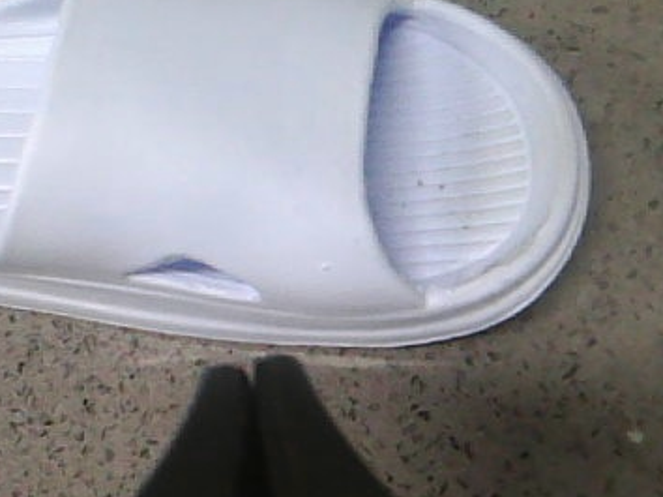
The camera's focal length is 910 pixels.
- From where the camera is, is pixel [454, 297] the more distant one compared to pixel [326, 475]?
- yes
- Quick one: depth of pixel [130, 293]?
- 222 mm
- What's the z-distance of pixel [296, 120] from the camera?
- 205 mm
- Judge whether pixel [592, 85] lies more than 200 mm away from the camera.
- yes
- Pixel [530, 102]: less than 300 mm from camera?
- yes
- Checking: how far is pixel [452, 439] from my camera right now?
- 220 mm
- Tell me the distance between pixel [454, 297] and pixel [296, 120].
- 52 mm
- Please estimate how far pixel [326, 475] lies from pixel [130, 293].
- 144 mm
